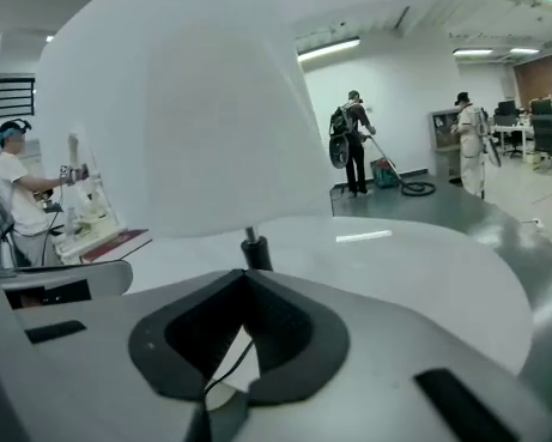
### Is the surface at [127, 224] less than 2m from the camera? Answer in JSON.
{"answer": true}

### How far away does the surface at [120, 276] sit from the point where this was shot, in m? Answer in JSON.
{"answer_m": 0.103}

### Give me the range from the camera to the surface at [256, 267]. In m, please. Answer in JSON.
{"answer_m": 0.239}

### Range to the surface at [381, 36], in m? Answer in JSON.
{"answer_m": 1.870}

### If you stretched a string from the surface at [120, 276] straight to the surface at [274, 230], how long would it be, in m? Answer in JSON.
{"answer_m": 0.474}

### What is the depth value of the surface at [103, 107], in m? Answer in JSON.
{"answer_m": 0.647}

